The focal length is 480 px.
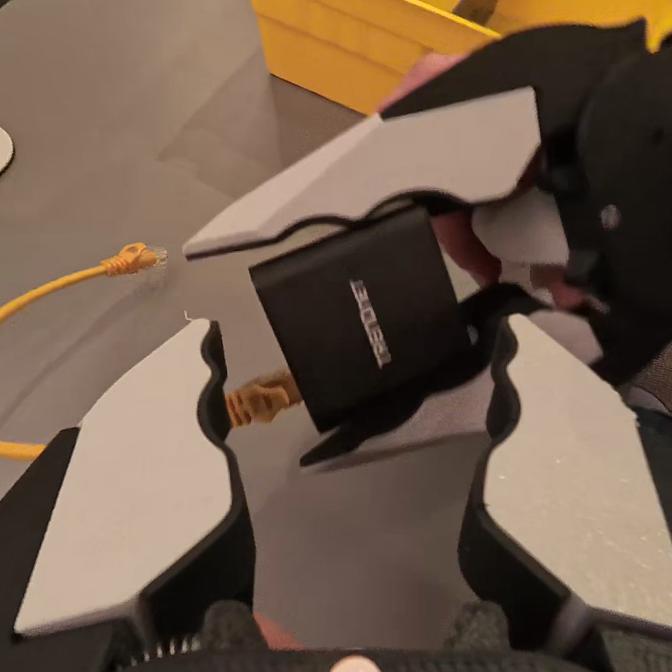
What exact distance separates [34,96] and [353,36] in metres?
0.249

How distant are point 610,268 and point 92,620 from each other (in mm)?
143

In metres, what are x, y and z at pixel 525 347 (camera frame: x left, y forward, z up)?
(-0.043, 0.106, -0.003)

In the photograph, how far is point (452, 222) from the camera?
182mm

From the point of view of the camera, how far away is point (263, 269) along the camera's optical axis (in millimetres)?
131

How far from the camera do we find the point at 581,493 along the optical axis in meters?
0.071

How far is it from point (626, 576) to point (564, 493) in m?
0.014

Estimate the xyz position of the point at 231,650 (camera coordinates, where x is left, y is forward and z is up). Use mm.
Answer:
(11, 51, -35)

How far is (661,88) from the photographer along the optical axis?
0.407 ft

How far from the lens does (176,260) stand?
33.1 centimetres

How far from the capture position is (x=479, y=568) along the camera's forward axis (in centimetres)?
7.0

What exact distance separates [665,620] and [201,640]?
0.183ft

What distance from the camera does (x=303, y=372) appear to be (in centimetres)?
13.4

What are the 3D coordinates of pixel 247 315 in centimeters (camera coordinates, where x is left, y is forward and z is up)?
(5.6, 31.4, 1.1)

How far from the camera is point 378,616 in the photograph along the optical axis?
24.0cm

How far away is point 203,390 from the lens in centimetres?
9.7
